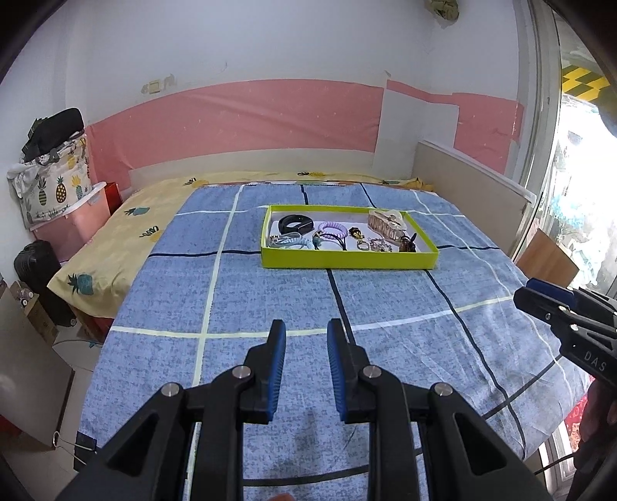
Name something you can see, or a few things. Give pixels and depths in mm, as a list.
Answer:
- shallow lime-green rectangular cardboard tray (349, 258): 331 mm
- blue checked bedsheet (270, 293): 296 mm

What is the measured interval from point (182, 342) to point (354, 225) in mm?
360

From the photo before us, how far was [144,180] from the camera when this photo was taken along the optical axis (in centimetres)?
133.3

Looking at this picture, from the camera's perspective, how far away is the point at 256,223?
17.12 inches

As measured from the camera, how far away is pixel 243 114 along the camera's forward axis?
3.910 feet

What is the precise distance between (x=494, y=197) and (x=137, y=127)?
2.099 m

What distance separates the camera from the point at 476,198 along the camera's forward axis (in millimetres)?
914

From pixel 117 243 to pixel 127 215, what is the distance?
1.026 ft

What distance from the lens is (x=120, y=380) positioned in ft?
0.560

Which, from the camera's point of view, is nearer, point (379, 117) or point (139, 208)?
point (139, 208)

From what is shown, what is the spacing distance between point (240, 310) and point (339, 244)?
0.199 metres

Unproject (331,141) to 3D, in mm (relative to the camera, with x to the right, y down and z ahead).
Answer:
(166, -783, 1355)

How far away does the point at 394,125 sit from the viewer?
128.5 cm

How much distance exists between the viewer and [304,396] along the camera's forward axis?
7.58 inches

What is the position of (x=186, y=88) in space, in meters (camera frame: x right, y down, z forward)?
(-0.728, -1.085, 1.021)

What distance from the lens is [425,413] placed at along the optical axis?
6.1 centimetres

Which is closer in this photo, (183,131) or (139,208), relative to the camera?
(139,208)

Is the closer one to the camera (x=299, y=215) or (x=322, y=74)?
(x=299, y=215)
